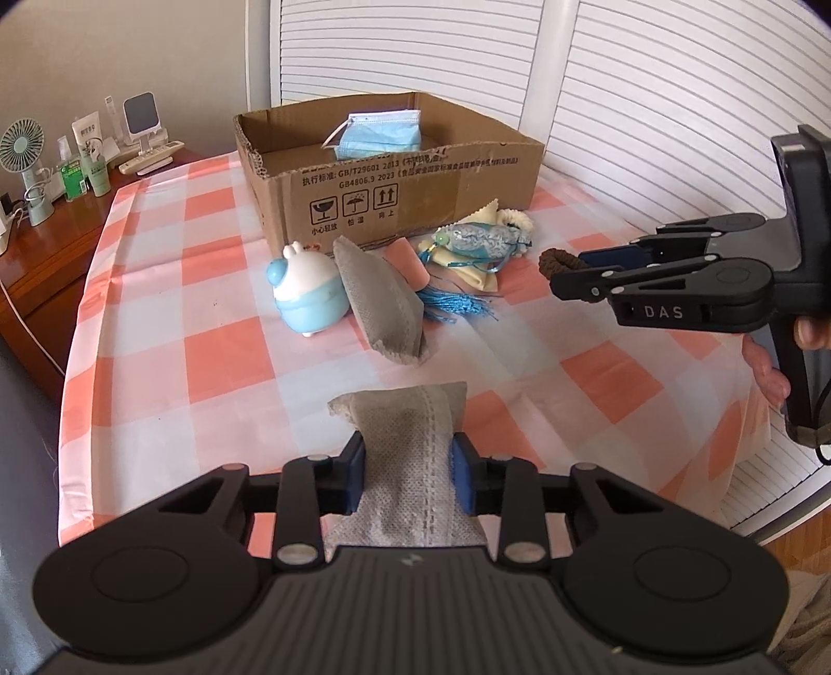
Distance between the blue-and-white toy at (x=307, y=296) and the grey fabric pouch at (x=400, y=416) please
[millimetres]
About 97 millimetres
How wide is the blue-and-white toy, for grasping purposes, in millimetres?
About 40 millimetres
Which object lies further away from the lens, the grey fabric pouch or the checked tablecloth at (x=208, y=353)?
The checked tablecloth
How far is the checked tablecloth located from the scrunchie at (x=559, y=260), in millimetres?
About 235 millimetres
